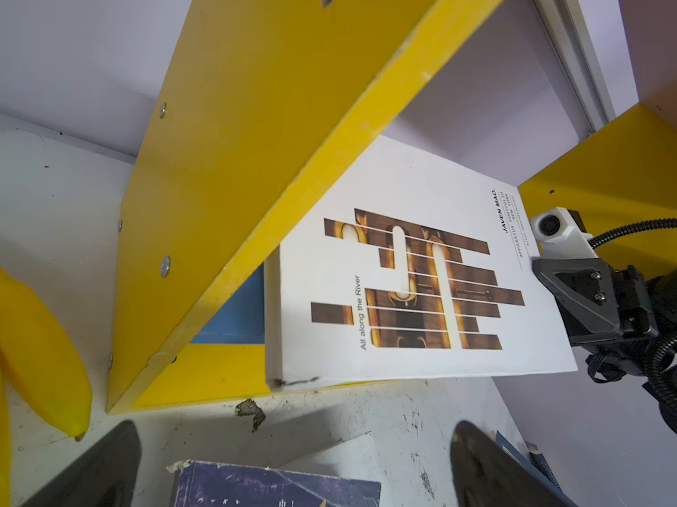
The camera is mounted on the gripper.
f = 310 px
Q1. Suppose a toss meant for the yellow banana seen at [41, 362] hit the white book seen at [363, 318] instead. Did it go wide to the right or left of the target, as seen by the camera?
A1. right

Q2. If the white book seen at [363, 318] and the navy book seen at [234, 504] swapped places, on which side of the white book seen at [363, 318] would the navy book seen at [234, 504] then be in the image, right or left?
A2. right

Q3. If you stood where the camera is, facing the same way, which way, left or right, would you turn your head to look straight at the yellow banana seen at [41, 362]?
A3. left

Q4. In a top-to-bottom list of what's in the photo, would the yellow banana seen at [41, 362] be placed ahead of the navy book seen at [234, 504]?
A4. yes

